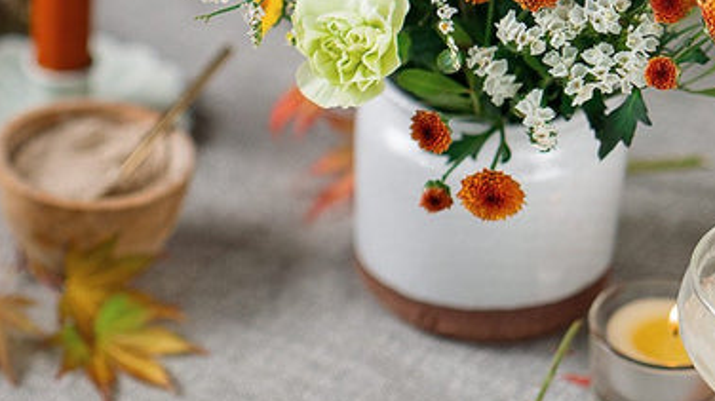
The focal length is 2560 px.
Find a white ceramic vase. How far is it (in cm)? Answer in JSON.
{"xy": [474, 249], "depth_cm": 100.6}
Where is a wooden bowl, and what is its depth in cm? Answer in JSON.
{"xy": [80, 211], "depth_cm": 102.4}
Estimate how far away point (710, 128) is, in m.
1.169
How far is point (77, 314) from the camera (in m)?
1.031
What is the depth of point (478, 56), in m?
0.929
